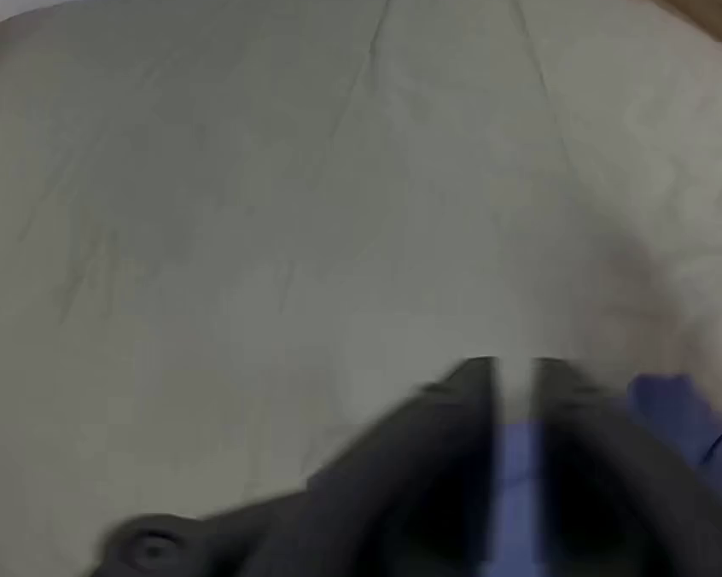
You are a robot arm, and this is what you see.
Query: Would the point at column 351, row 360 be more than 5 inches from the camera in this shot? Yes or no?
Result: yes
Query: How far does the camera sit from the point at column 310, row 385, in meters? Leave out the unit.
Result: 0.306
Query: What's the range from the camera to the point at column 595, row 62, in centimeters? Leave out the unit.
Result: 50.9
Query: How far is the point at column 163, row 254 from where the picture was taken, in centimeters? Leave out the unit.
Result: 38.3
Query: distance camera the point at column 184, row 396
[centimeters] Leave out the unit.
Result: 30.8
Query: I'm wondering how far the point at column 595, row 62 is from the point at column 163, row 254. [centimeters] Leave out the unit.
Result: 53.6
